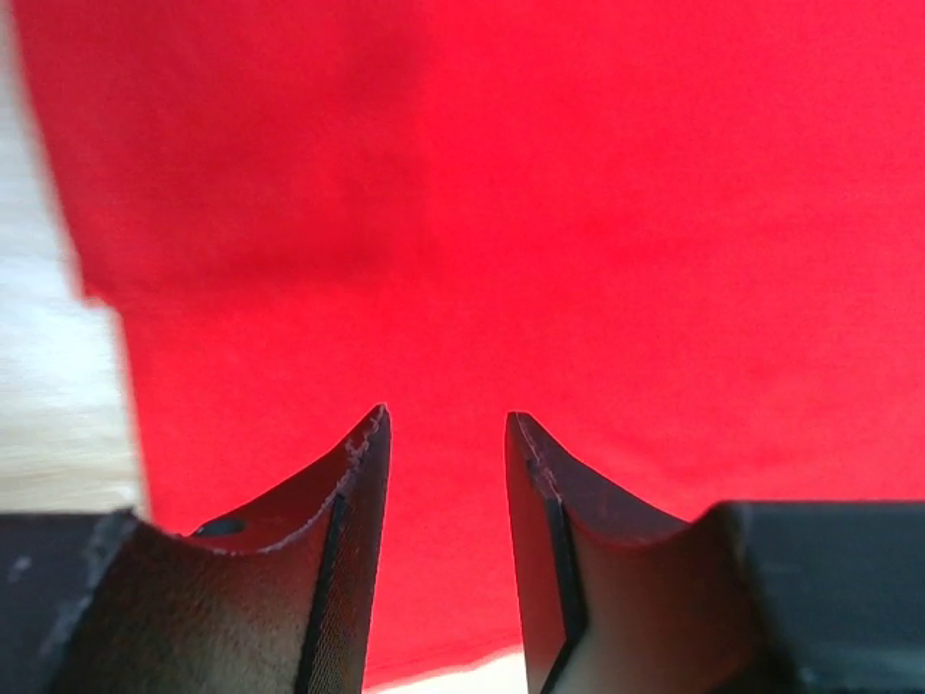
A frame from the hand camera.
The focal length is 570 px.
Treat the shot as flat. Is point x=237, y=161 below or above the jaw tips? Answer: Point x=237, y=161 appears above the jaw tips in the shot.
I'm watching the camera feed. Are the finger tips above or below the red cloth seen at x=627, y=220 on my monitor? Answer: In the 2D image, the finger tips are below the red cloth seen at x=627, y=220.
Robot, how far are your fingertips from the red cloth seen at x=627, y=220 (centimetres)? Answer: Around 10.3 cm, I'd say.
